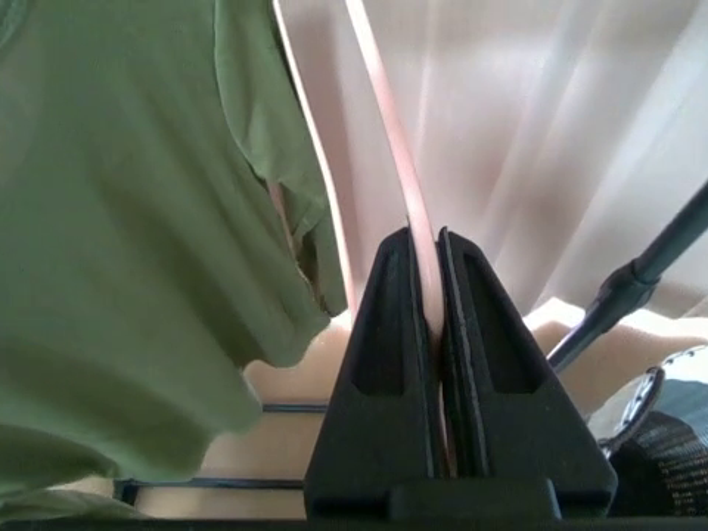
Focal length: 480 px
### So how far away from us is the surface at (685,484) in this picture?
891 millimeters

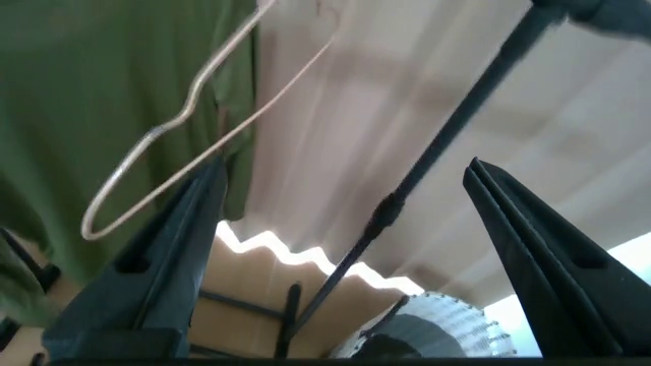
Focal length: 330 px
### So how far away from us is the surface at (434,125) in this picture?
732 millimeters

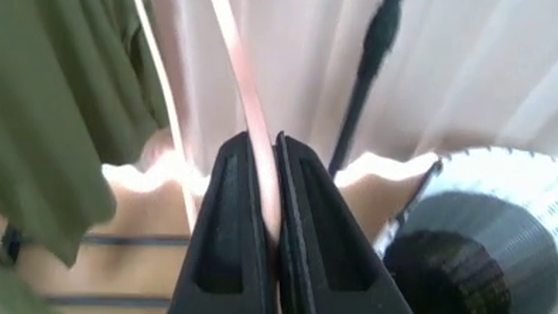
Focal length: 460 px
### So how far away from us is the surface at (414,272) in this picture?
1076 millimeters

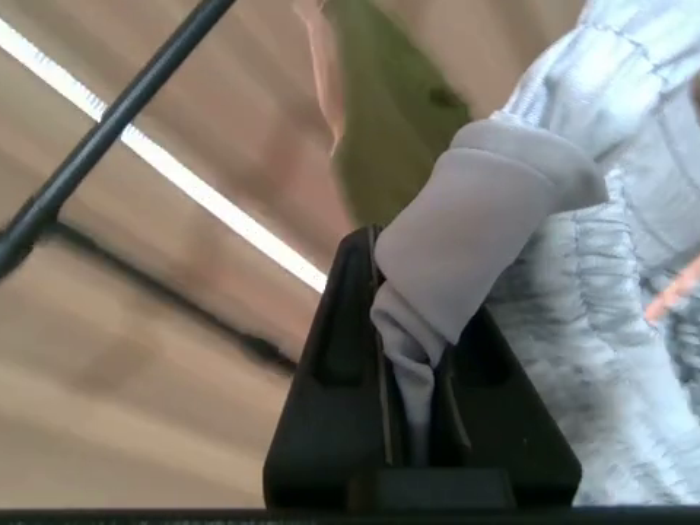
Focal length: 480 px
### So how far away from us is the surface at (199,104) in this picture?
657 millimeters

